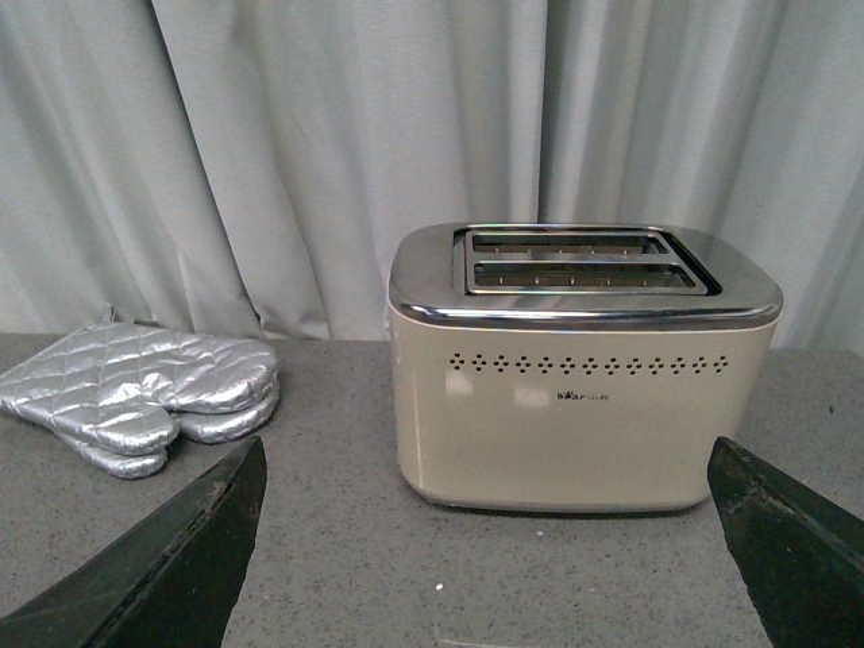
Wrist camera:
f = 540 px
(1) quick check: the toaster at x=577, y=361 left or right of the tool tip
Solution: right
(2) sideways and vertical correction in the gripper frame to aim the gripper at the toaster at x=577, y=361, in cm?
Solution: right by 7.9 cm, down by 11.1 cm
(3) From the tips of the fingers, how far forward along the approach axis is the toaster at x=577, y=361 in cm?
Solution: 19.9 cm
